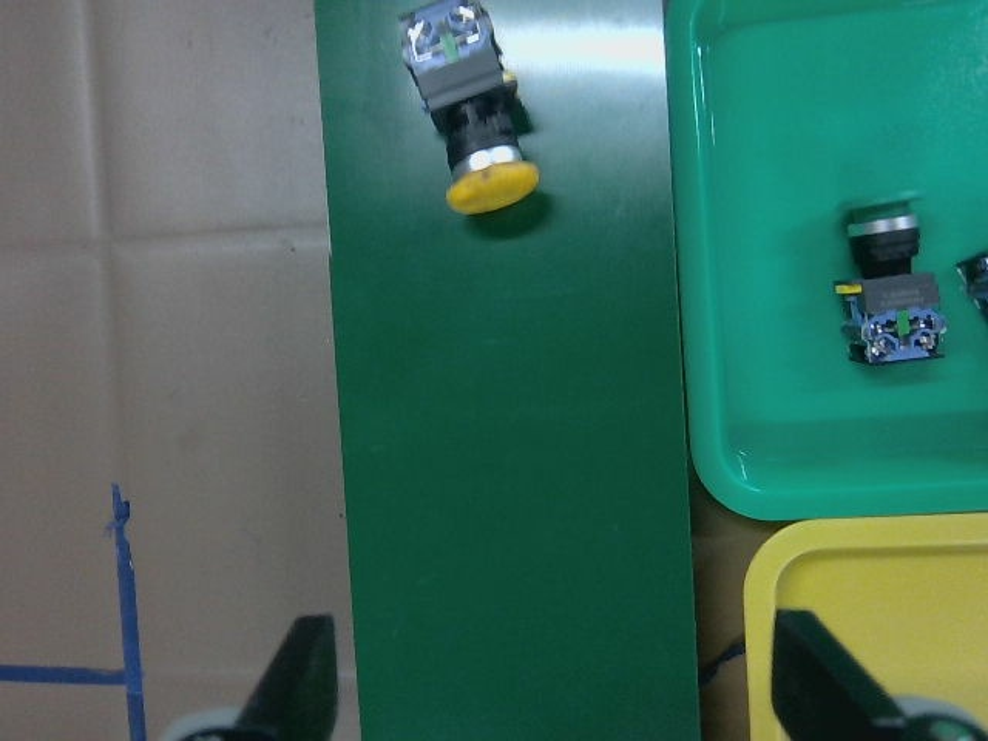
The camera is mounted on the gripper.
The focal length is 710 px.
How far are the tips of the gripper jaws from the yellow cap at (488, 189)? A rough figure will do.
About 18 centimeters

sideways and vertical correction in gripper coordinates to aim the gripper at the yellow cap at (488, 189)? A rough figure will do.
2 centimeters left and 12 centimeters up

